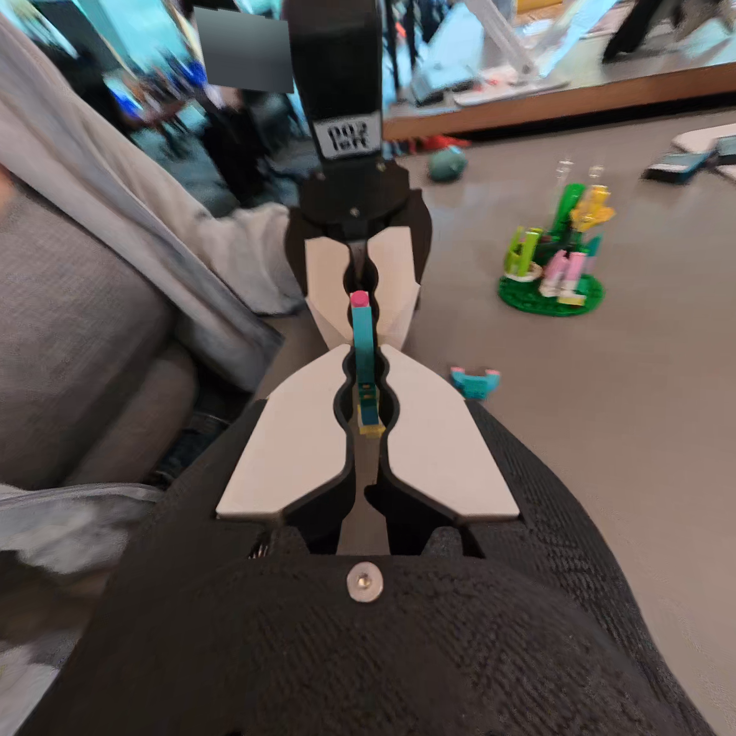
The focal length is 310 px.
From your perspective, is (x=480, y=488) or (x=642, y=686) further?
(x=480, y=488)

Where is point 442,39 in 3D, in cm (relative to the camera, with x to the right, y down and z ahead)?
(25.8, -113.0, 106.2)

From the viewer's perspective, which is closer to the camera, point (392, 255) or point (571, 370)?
point (392, 255)

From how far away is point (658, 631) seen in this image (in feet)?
0.425

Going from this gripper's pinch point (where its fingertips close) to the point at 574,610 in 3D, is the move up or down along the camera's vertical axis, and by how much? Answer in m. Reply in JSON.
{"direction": "down", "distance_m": 0.047}

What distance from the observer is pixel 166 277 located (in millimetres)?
285

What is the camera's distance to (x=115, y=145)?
0.284m

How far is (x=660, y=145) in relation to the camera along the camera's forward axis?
0.394 metres

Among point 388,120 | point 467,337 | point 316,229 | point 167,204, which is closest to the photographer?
point 316,229

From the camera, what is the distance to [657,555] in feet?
0.476

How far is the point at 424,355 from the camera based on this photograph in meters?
0.253

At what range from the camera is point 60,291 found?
8.52 inches

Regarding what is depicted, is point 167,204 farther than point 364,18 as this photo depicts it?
Yes

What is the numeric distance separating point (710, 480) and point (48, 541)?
1.167 feet

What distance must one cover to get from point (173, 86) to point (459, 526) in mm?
2980

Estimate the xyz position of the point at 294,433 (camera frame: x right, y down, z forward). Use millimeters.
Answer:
(-20, 18, 83)

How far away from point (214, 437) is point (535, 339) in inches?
13.32

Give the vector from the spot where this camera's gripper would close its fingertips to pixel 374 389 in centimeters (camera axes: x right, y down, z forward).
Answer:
(0.4, 1.8, -0.4)

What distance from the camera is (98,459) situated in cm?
24.4

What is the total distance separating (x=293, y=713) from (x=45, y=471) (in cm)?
26.9

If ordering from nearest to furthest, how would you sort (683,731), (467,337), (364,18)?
(683,731)
(364,18)
(467,337)

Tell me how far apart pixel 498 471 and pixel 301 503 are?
4.6 centimetres

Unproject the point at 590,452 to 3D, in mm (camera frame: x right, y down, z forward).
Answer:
(130, 49, 180)

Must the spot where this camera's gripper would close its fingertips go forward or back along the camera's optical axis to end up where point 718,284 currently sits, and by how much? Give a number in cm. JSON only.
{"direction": "forward", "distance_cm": 9.4}

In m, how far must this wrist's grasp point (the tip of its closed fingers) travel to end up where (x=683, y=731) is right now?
0.125

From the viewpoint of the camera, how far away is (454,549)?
0.189 feet

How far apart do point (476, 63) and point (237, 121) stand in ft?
6.137
